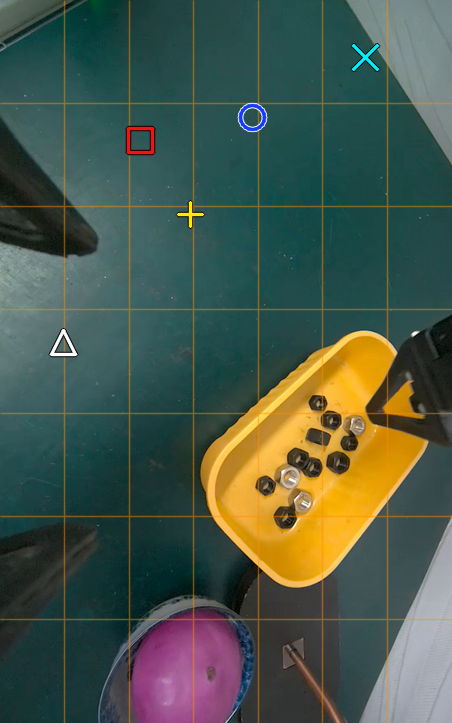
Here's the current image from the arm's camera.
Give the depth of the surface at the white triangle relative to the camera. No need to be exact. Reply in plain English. The z-distance from the camera to the surface at the white triangle is 25 centimetres.
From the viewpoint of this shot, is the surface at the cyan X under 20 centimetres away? no
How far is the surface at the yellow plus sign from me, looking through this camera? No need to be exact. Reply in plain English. The photo places the surface at the yellow plus sign at a depth of 30 centimetres.
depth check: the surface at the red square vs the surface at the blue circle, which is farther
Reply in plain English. Of the pair the surface at the red square and the surface at the blue circle, the one farther out is the surface at the blue circle.
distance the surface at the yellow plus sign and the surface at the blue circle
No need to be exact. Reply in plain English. Straight-line distance, the surface at the yellow plus sign to the surface at the blue circle: 15 centimetres.
